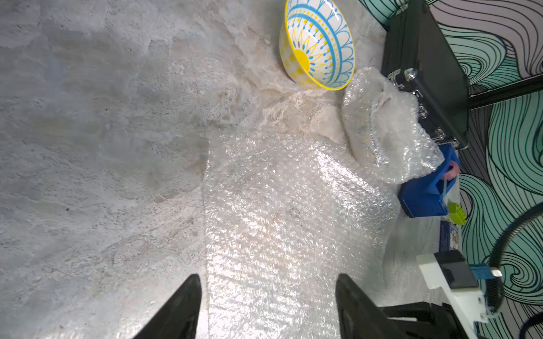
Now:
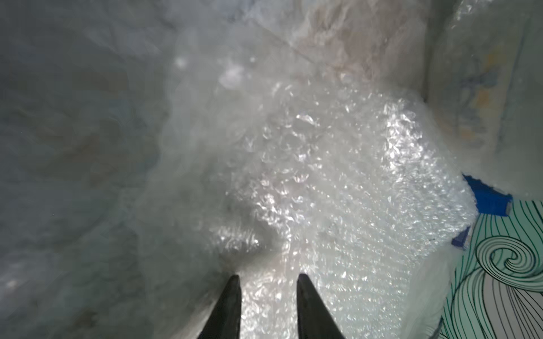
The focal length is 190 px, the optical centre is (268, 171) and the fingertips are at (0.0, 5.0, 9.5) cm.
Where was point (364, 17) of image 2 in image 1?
[293, 112]
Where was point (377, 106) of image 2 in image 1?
[305, 146]
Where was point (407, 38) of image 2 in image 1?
[324, 114]
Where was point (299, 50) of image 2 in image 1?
[262, 129]
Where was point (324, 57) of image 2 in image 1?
[275, 130]
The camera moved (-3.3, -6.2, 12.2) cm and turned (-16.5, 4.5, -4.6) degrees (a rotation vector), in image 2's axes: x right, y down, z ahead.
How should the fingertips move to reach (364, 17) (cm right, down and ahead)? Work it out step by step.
Same point in image 1: (293, 112)
Lens distortion: small
With the camera's turn undone = (293, 112) rotated by (16.5, -4.5, 4.6) degrees = (288, 47)
Disparity in x = 288 - 364 = -76 px
Pixels from centre = 288 - 268 = 20 px
Depth = (focal length * move right - pixels from centre * move ahead) / disparity = (190 * (-3.3) - 20 * 12.2) / (-76) = (-627 - 244) / (-76) = -871 / (-76) = 11.5 cm
Right of the camera: about 5.8 cm
Down from the camera: about -8.8 cm
Offset = (right, down, depth) - fingertips = (5.8, -8.8, 11.5) - (0.0, 5.0, 9.5) = (5.8, -13.8, 2.0) cm
Between the fingers? no
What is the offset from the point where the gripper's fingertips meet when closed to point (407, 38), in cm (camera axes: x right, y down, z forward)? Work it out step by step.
Same point in image 1: (324, 114)
Lens distortion: small
With the camera's turn undone = (324, 114) rotated by (16.5, -4.5, 4.6) degrees = (322, 54)
Disparity in x = 322 - 407 = -85 px
Pixels from centre = 322 - 268 = 54 px
Depth = (focal length * move right - pixels from centre * move ahead) / disparity = (190 * (-3.3) - 54 * 12.2) / (-85) = (-627 - 658.8) / (-85) = -1285.8 / (-85) = 15.1 cm
Right of the camera: about 11.0 cm
Down from the camera: about -9.9 cm
Offset = (right, down, depth) - fingertips = (11.0, -9.9, 15.1) - (0.0, 5.0, 9.5) = (11.0, -14.9, 5.6) cm
Between the fingers? no
